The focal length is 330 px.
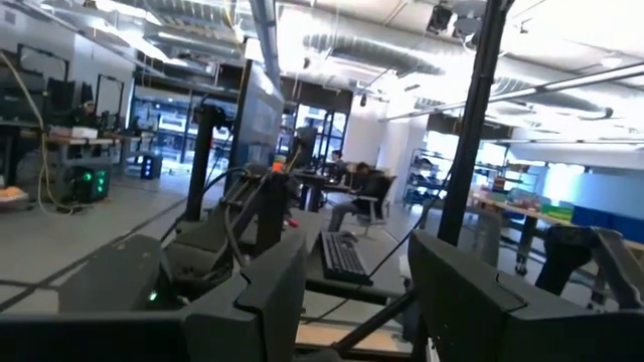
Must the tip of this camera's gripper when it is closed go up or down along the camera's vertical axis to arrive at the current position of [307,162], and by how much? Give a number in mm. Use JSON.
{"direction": "up", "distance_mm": 265}

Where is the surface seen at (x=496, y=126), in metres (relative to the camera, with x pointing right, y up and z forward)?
(2.869, 0.971, 5.408)

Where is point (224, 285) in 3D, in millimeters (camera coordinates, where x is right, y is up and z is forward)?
(-21, -21, 68)

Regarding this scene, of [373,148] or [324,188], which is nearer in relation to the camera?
[324,188]

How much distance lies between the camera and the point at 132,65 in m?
5.621

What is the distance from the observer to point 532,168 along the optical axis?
5051 mm

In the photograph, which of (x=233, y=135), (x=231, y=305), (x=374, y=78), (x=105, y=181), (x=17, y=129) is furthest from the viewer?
(x=374, y=78)

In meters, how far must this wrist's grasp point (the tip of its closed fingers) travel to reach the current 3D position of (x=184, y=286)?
0.262

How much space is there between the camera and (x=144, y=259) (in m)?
0.264

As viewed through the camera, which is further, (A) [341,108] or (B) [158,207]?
(A) [341,108]

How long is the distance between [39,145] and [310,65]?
381.2 cm

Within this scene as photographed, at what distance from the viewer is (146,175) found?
549.5 cm

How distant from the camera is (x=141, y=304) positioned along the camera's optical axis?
240mm

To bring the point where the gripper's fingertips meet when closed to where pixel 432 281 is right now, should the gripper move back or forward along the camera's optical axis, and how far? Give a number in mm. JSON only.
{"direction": "back", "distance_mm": 23}

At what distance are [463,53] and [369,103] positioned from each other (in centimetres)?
179.4

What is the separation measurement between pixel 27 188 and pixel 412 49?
490.3 centimetres

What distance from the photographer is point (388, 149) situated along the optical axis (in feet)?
18.865

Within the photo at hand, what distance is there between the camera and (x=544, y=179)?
492.3cm

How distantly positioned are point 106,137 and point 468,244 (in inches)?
198.47

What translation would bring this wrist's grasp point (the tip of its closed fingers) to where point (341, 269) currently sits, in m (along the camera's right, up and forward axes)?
(0.043, -0.252, 0.920)

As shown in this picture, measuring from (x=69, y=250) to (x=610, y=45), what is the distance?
234.87 inches

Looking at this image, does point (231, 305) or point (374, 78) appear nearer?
point (231, 305)

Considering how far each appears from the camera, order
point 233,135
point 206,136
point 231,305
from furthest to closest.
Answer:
point 206,136 → point 233,135 → point 231,305

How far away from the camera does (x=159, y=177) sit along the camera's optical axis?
222.69 inches

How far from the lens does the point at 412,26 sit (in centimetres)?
413.5

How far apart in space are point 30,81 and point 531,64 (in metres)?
6.128

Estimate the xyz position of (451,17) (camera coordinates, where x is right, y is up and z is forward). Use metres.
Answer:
(1.436, 1.893, 3.668)
